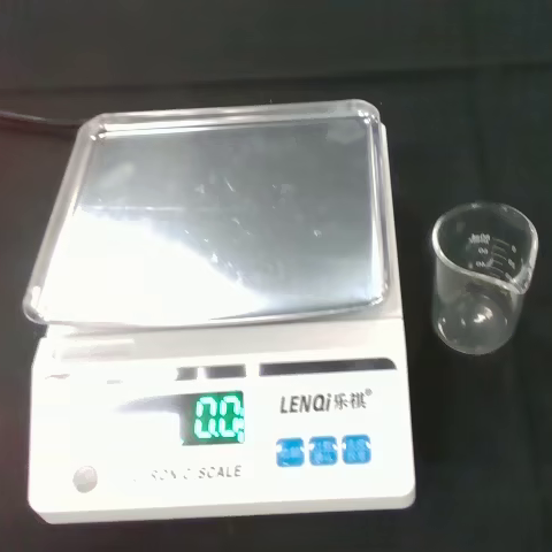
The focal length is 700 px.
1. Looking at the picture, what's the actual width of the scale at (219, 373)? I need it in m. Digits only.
0.182
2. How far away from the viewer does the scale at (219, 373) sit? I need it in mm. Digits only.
349
